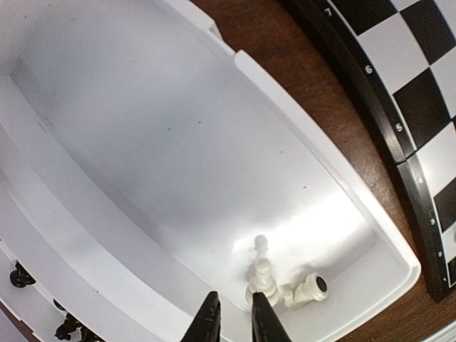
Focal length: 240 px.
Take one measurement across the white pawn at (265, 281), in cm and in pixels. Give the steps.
True size ≈ 1.6 cm
Edge pixels: (249, 280), (276, 282)
Apparent size = sqrt((276 - 249)^2 + (282 - 280)^2) = 27 px
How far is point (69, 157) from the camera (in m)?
0.122
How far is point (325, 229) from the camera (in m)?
0.126
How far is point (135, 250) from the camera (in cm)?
11.8
